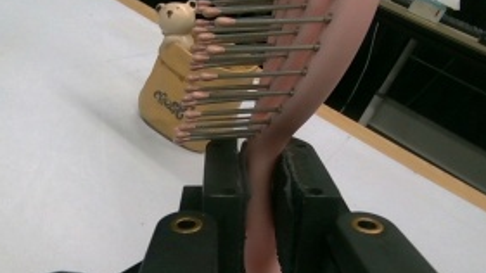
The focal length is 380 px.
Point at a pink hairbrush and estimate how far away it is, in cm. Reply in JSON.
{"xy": [289, 7], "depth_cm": 8.3}
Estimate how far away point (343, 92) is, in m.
1.721
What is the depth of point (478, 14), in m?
1.368
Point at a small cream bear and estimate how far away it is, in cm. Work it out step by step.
Location: (177, 14)
Opposite edges: (176, 1), (179, 41)
Size in pixels = √((179 - 176)² + (41 - 1)²) = 40 px
Actual size ≈ 2.8 cm
Depth = focal length · actual size / size in pixels = 380 · 2.8 / 40 = 26.6 cm
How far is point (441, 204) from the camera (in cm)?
36.9
